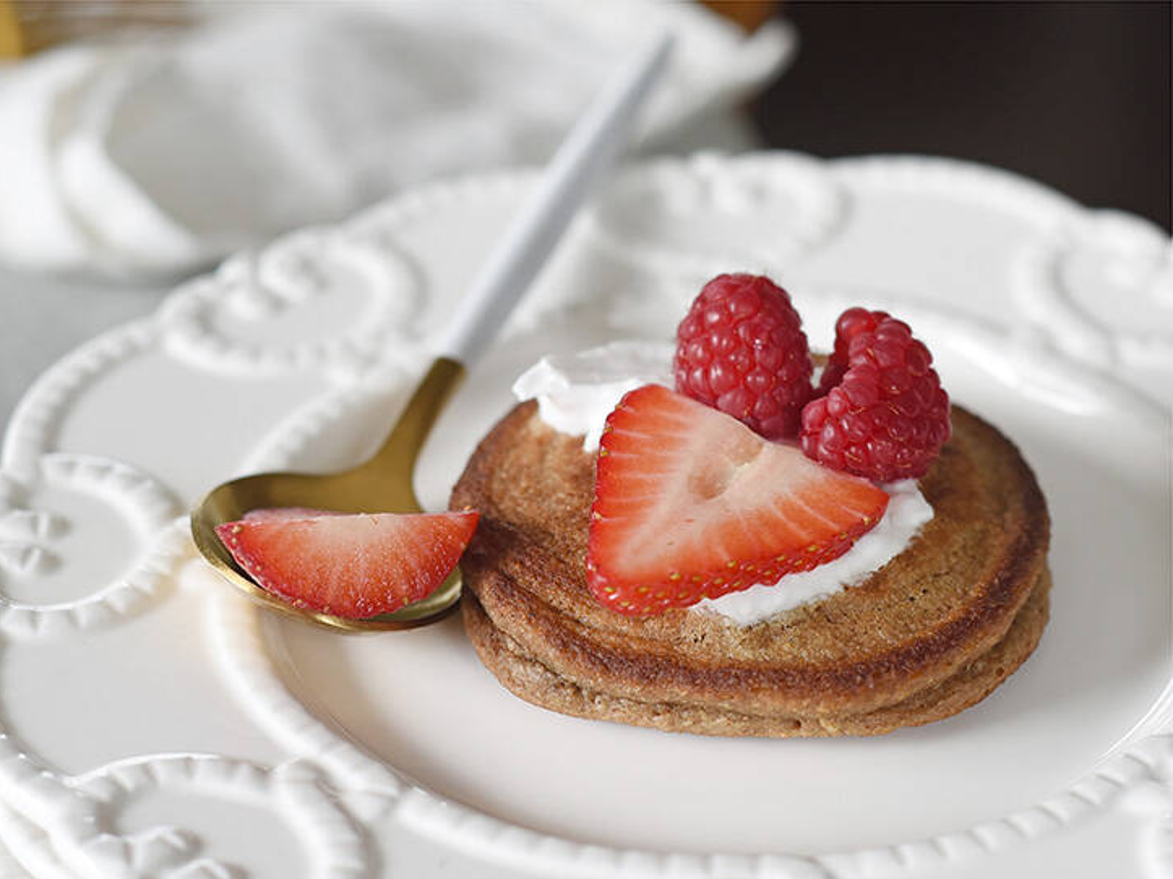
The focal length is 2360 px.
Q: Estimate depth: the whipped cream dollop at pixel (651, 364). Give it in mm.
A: 307mm, roughly.
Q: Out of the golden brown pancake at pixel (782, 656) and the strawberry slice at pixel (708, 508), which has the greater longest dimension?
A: It's the golden brown pancake.
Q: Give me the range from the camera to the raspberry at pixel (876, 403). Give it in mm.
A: It's about 278mm away.
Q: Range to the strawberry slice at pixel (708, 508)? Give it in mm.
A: I'd say 273mm.
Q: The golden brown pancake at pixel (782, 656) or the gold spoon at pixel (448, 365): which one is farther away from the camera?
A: The gold spoon is further.
